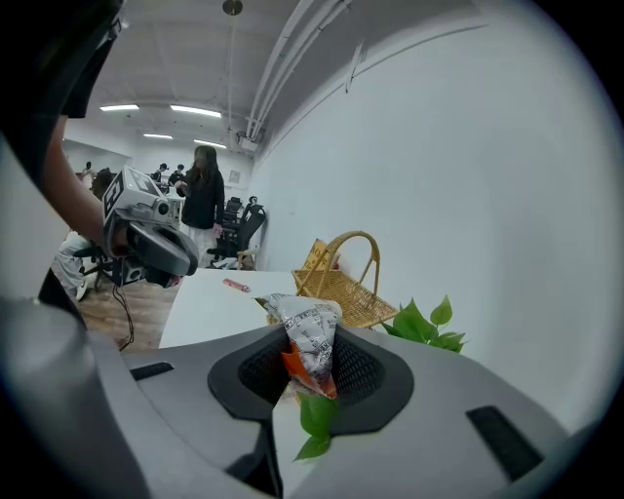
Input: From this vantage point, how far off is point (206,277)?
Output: 0.54 metres.
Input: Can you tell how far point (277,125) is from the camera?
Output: The camera is 2.49 metres from point (277,125).
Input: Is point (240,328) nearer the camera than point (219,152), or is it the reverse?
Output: Point (240,328) is the nearer one.
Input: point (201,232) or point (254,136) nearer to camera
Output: Point (201,232) is closer.
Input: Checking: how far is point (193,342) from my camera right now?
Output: Depth: 0.27 metres.
